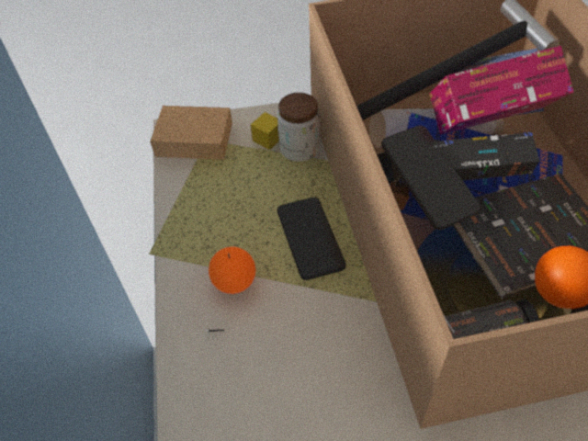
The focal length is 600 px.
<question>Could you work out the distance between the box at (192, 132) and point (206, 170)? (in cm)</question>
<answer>6.9</answer>
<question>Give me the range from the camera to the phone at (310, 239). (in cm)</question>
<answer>91.2</answer>
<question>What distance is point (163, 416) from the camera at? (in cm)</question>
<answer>75.8</answer>
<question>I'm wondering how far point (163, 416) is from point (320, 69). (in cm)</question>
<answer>55.8</answer>
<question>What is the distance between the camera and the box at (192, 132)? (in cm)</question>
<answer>102.6</answer>
